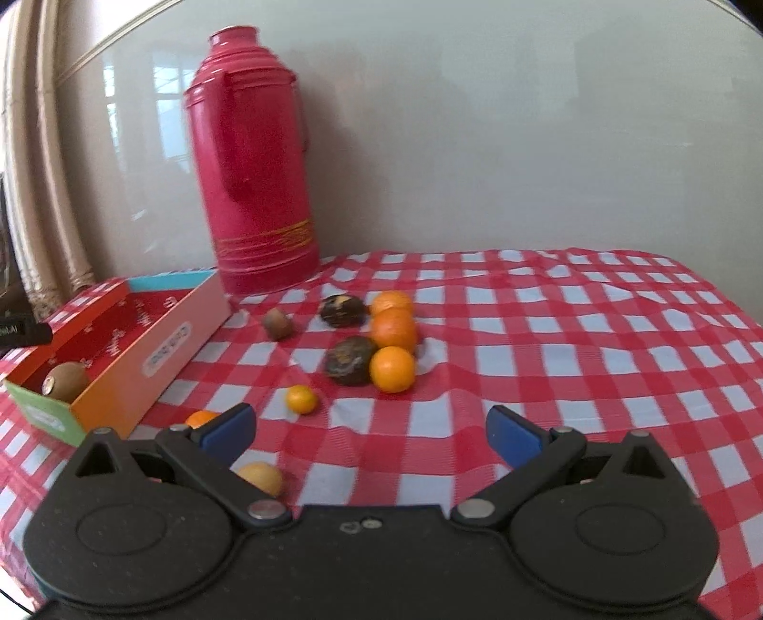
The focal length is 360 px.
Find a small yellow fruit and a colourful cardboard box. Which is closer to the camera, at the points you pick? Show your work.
Small yellow fruit: at (300, 399), depth ~ 23.4 cm
Colourful cardboard box: at (179, 317), depth ~ 29.7 cm
Compare the depths: 23.4 < 29.7
Answer: small yellow fruit
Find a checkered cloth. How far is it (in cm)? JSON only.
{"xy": [605, 345], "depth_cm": 26.5}
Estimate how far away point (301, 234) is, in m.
0.44
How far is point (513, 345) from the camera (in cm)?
28.1
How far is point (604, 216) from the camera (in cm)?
44.2
